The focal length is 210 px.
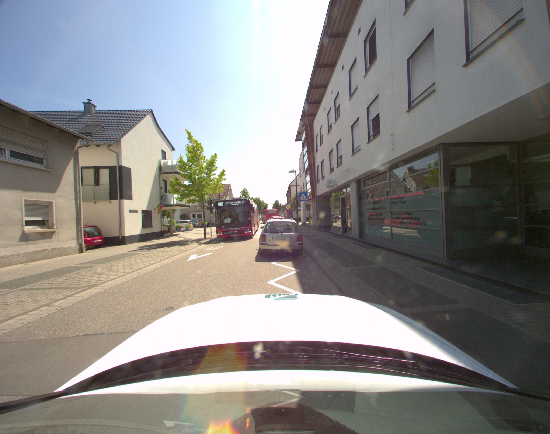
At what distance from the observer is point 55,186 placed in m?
9.64

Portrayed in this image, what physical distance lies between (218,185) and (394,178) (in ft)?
46.0

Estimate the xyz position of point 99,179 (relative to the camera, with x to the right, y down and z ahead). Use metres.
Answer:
(-15.13, -3.05, 17.39)

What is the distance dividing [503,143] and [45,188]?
17.0m

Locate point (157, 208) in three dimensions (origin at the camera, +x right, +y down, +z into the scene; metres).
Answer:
(-10.61, -0.64, 18.00)

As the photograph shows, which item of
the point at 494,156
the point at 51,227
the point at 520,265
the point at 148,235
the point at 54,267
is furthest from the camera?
the point at 148,235

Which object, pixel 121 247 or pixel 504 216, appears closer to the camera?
pixel 504 216

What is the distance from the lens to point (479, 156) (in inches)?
262

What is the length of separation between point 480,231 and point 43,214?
54.0 ft

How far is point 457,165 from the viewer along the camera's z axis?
7416mm

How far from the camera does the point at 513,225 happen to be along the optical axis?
18.4ft

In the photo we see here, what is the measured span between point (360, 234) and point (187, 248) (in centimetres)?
962

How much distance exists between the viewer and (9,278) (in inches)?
243

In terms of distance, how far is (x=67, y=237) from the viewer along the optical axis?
1006 cm

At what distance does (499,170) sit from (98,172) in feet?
67.3

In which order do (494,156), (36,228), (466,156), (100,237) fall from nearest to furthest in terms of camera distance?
(494,156)
(466,156)
(36,228)
(100,237)

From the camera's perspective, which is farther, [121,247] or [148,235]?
[148,235]

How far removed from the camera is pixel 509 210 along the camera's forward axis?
5678 millimetres

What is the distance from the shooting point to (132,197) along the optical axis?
14.8 meters

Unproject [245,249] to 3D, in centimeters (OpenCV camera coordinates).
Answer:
(-159, 159, 969)

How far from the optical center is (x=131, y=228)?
576 inches

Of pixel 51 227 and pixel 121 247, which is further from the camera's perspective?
pixel 121 247

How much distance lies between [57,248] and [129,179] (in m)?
6.56
